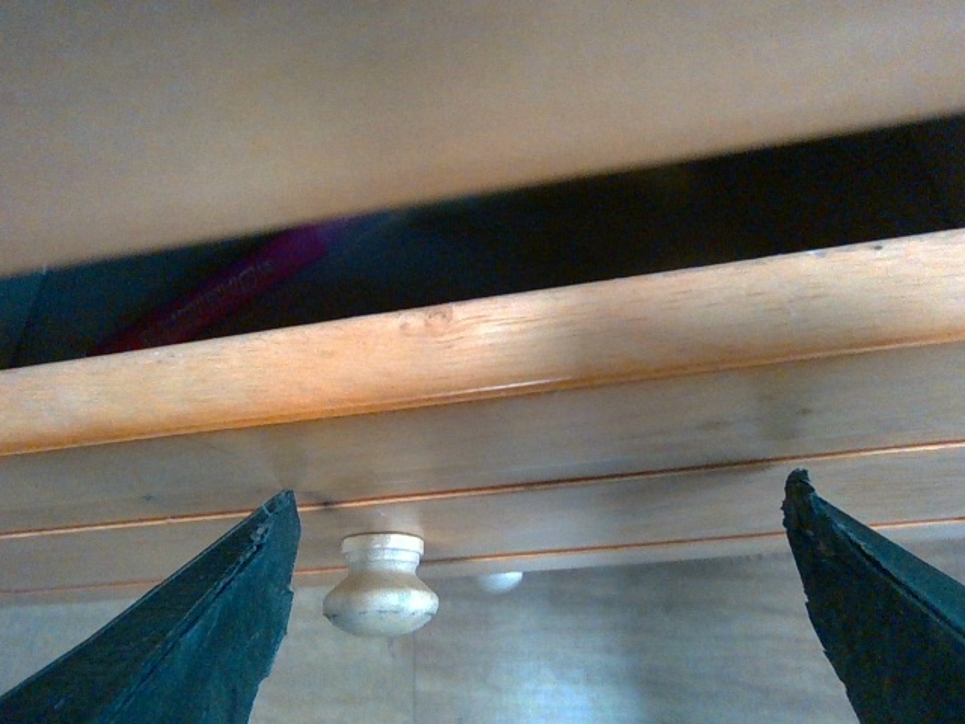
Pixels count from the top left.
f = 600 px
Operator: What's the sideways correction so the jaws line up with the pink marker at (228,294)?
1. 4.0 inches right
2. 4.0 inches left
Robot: 2
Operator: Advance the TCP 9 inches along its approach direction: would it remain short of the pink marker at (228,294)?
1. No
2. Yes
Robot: 1
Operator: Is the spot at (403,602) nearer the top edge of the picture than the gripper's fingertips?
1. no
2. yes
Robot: 1
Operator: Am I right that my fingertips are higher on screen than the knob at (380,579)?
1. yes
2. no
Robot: 1
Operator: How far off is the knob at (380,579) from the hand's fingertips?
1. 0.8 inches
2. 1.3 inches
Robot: 2
